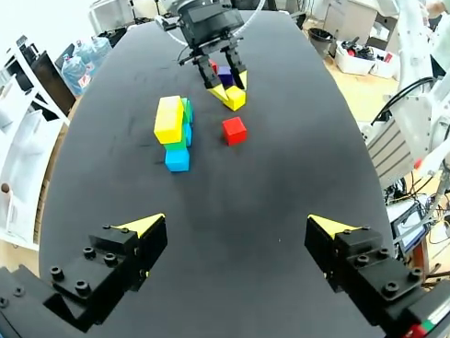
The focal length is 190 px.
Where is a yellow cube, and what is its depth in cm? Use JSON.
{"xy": [237, 97], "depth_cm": 34.4}
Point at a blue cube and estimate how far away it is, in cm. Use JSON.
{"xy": [176, 158], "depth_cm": 27.9}
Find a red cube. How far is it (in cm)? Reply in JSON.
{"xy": [236, 131], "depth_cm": 30.4}
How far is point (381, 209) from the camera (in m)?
0.253
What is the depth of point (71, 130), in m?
0.354
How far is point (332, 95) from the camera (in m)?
0.390
